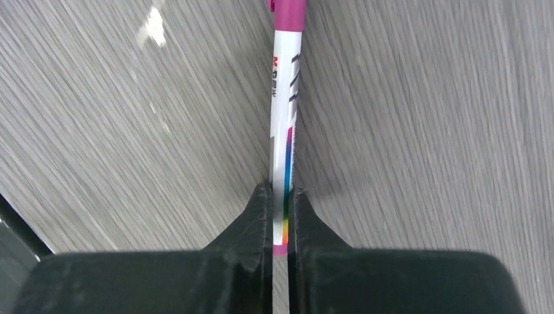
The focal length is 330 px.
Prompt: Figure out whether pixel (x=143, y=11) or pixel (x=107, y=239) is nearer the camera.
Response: Pixel (x=143, y=11).

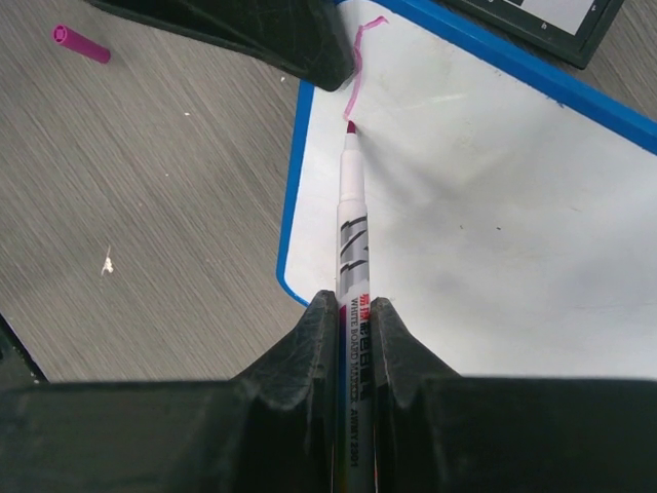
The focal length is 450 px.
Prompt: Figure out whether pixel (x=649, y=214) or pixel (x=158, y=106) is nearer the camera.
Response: Pixel (x=649, y=214).

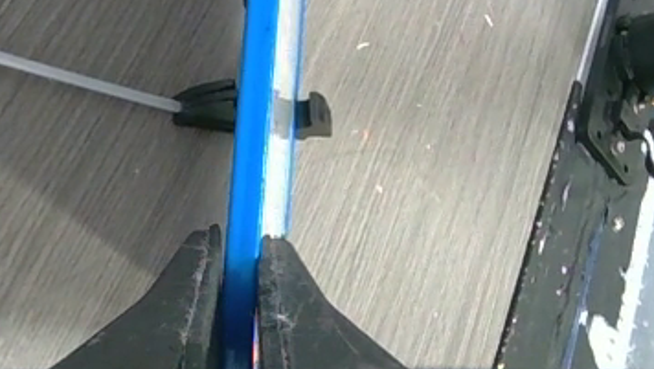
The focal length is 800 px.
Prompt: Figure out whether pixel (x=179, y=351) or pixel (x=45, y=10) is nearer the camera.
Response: Pixel (x=179, y=351).

